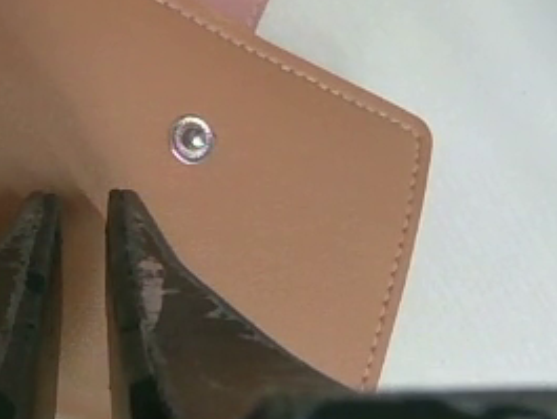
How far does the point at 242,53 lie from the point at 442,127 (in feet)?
0.230

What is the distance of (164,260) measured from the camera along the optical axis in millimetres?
112

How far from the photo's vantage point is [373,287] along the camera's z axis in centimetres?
18.7

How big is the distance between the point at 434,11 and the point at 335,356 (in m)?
0.091

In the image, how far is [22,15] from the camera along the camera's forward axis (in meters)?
0.147

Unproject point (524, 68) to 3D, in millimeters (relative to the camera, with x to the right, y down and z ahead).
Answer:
(61, -36, 243)

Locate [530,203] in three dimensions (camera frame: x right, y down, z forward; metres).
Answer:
(0.060, -0.003, 0.243)

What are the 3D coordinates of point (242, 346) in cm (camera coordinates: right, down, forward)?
(-0.4, 1.3, 8.7)

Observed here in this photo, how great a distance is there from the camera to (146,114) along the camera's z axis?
16.1cm

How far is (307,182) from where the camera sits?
18.0 cm

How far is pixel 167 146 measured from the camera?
16.3cm

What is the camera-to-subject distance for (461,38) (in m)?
0.231

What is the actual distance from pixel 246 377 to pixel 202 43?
100mm

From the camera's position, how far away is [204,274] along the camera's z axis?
0.168 meters

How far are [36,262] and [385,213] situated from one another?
0.095 meters

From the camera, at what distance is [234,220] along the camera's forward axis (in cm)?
17.1
